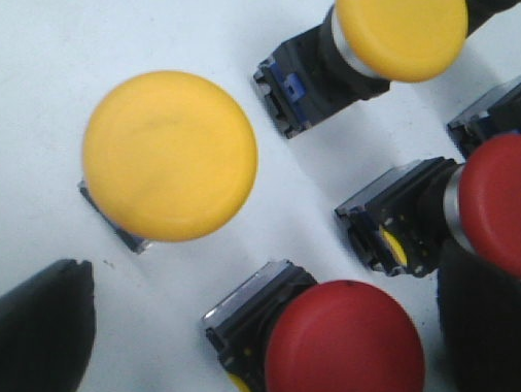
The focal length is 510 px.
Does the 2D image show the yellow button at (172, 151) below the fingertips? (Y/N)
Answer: N.
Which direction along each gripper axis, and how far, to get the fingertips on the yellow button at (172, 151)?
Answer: The fingertips will meet the yellow button at (172, 151) after a gripper-frame move of 2 cm to the left, 4 cm up and 1 cm forward.
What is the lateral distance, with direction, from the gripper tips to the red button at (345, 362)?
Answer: 2 cm to the right to line up with the red button at (345, 362).
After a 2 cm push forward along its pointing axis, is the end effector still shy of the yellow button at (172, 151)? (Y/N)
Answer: N
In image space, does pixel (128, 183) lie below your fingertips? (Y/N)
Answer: N.
